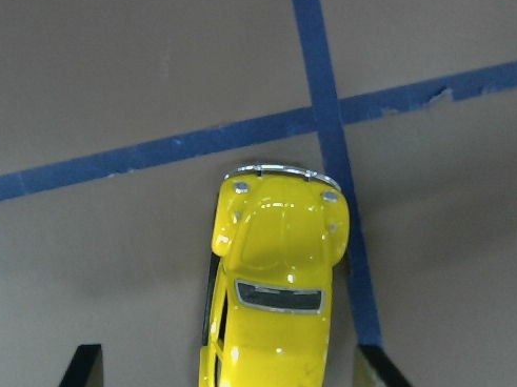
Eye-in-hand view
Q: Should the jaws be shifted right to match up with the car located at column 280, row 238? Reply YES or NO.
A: YES.
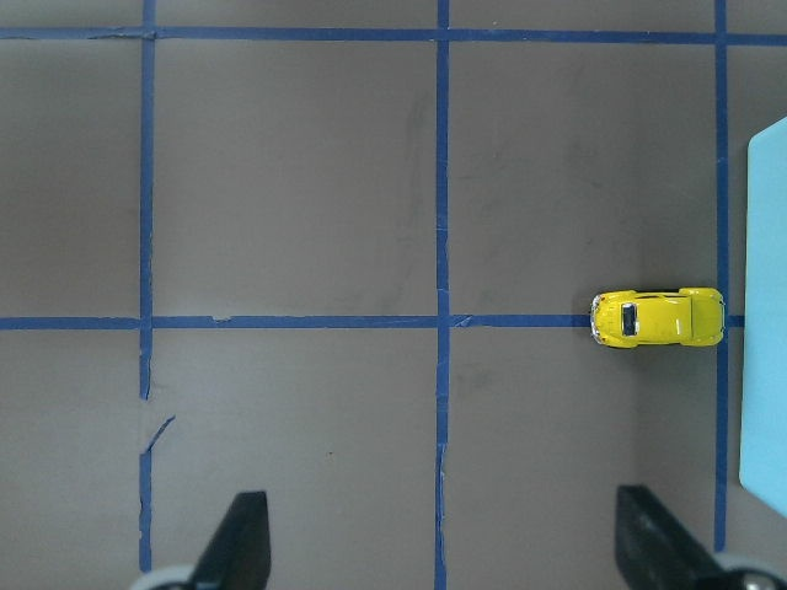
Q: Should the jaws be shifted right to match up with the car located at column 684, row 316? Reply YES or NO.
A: YES.
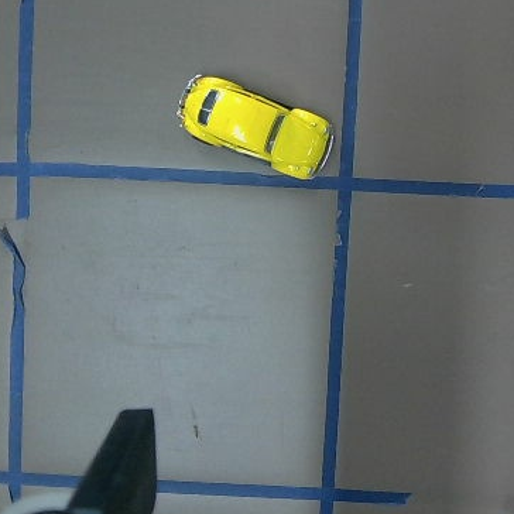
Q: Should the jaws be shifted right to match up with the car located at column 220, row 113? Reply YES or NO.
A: NO.
